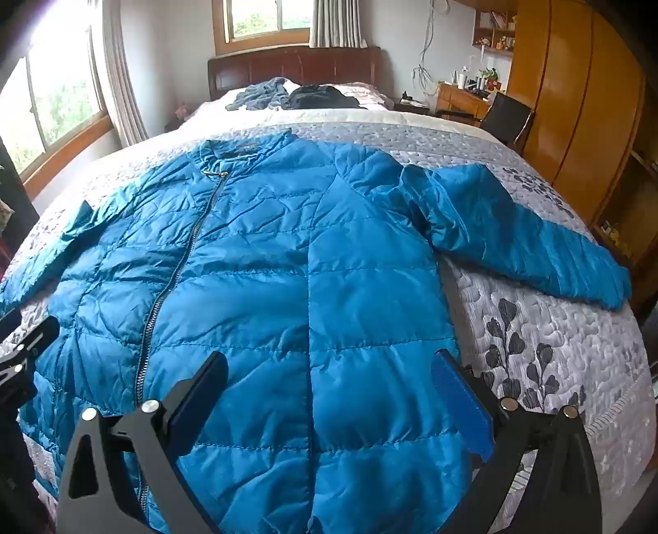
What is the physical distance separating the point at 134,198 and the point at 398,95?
289.7 cm

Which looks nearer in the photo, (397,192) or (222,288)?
(222,288)

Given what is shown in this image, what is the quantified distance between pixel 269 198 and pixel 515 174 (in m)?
0.476

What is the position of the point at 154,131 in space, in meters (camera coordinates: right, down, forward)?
(-1.747, -1.507, 1.756)

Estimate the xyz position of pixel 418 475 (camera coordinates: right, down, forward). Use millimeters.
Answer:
(51, 110, 106)

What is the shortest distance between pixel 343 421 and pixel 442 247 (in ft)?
0.557

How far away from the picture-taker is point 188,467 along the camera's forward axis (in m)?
0.104

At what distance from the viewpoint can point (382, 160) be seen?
308 mm

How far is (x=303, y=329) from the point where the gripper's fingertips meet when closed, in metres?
0.039

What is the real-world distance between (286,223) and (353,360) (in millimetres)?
159

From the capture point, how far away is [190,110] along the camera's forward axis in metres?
2.089

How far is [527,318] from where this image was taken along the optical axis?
0.191 metres

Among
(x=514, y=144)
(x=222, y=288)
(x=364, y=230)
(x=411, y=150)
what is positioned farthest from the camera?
(x=514, y=144)

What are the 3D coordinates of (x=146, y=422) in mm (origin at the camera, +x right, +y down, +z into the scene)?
(-53, 41, 50)

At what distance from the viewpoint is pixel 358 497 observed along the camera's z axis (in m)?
0.101

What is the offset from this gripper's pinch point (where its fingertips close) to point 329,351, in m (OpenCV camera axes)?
(-0.001, 0.008, 0.025)

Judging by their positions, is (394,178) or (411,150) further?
(411,150)

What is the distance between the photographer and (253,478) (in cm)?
10.6

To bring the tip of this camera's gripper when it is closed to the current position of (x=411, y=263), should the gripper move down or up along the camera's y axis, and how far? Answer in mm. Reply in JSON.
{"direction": "up", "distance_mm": 51}

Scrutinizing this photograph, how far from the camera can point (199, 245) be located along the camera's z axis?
234mm

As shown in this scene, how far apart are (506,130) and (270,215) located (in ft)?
6.063

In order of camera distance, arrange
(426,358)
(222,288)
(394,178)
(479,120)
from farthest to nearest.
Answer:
(479,120), (394,178), (222,288), (426,358)

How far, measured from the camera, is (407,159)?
1.206 ft

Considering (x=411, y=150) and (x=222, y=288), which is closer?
(x=222, y=288)

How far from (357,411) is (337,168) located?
28.4 centimetres

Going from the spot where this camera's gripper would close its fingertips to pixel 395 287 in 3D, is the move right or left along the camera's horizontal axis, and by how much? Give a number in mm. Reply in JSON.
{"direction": "right", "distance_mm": 49}

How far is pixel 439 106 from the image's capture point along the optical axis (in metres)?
2.114
